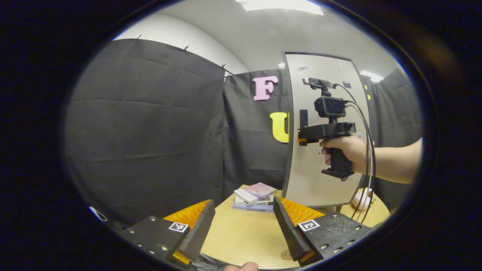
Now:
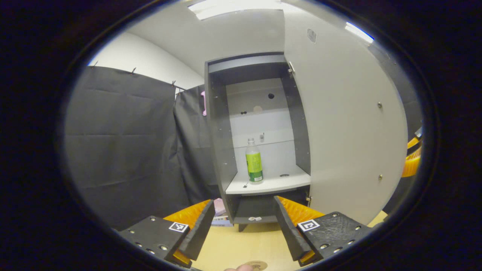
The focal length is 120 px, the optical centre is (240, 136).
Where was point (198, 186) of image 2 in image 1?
[236, 169]
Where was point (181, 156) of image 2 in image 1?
[225, 136]
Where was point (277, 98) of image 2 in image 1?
hidden
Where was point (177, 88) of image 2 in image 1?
[226, 71]
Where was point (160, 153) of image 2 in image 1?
[206, 130]
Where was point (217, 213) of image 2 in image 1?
[260, 198]
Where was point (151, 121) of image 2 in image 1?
[201, 98]
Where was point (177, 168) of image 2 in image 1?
[219, 147]
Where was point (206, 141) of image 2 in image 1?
[255, 125]
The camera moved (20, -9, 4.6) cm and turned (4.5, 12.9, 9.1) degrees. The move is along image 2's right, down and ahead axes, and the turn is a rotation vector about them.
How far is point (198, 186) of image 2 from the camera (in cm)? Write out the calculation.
Match in image 1: (236, 169)
Lens distortion: too large to triangulate
Estimated depth ≈ 108.8 cm
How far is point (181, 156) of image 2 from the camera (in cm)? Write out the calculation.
Match in image 1: (225, 136)
Lens distortion: too large to triangulate
Estimated depth ≈ 111.9 cm
